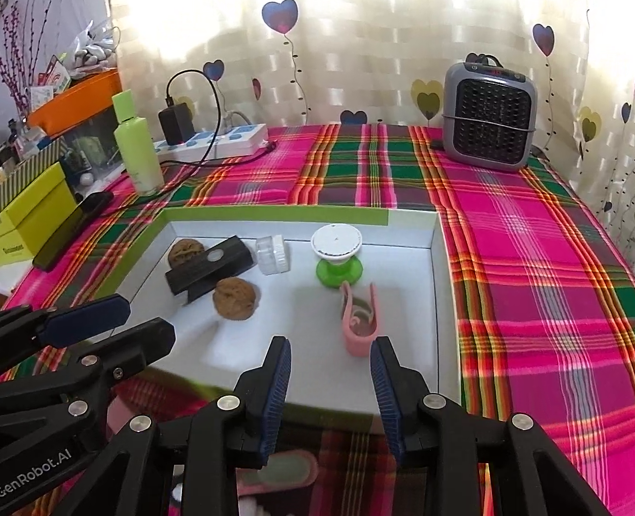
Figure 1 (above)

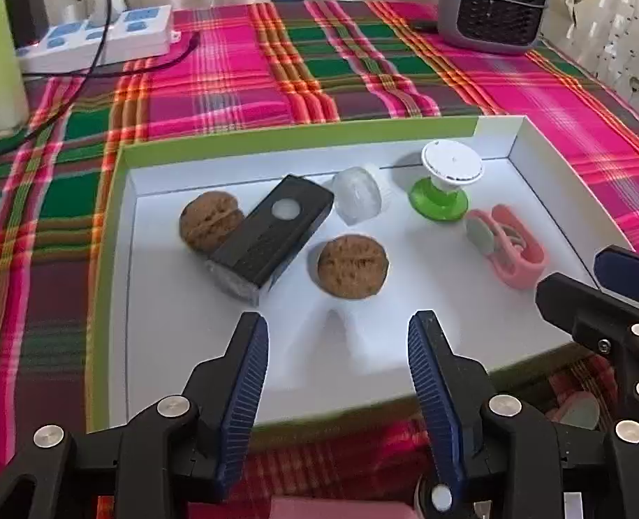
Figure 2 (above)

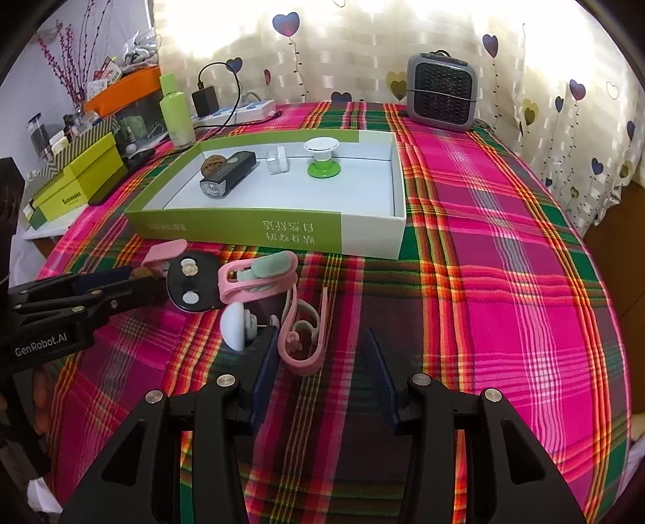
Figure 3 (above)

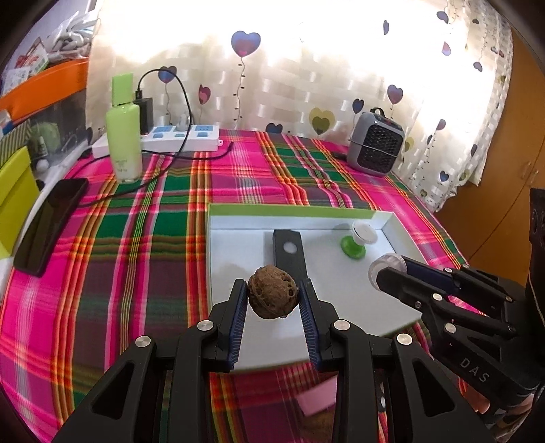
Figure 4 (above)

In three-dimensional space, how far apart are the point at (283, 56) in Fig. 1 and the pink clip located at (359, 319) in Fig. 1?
47.0 cm.
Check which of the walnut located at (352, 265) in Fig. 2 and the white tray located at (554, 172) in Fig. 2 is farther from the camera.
The white tray.
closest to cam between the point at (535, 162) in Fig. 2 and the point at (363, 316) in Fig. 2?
The point at (363, 316) in Fig. 2.
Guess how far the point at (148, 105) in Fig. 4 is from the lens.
26.8 cm.
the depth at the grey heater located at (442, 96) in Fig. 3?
28.3 cm.
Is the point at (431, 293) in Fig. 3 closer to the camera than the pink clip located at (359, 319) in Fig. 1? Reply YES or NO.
YES.
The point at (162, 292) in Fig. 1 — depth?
22.0 cm.
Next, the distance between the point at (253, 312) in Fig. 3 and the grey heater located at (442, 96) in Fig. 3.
40.2 cm.
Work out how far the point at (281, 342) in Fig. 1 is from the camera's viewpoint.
11.1 cm.
